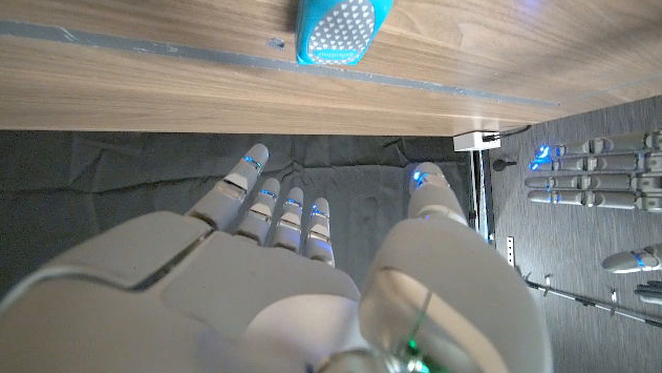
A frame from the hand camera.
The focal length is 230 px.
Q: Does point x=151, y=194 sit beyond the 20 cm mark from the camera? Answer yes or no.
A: yes
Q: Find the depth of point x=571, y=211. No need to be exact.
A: 149 cm
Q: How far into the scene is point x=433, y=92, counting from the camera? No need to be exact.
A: 36 cm
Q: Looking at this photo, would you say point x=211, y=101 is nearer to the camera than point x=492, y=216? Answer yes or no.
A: yes
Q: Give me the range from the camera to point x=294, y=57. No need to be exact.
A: 22 cm
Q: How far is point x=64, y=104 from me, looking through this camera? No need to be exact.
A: 26 cm
